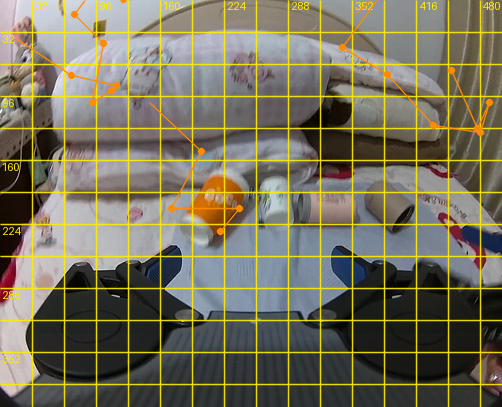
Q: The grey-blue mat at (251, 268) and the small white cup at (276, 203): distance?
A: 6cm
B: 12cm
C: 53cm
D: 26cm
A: B
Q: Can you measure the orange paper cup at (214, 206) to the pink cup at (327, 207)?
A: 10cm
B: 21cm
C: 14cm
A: B
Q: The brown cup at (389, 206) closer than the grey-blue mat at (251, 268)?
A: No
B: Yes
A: A
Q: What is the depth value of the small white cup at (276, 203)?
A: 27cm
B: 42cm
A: B
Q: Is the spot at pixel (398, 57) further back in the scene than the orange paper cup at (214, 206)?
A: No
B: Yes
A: B
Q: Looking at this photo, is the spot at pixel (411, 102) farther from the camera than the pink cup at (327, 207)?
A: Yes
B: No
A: A
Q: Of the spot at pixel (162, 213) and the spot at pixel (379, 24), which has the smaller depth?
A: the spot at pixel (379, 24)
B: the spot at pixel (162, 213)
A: B
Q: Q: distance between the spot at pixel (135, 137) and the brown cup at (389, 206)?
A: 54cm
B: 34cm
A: A
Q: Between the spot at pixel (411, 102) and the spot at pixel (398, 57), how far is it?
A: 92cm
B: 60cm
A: B
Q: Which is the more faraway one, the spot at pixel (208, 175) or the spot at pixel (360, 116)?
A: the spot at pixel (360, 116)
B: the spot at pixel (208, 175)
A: A
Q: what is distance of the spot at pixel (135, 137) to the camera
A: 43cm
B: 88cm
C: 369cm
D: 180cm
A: A
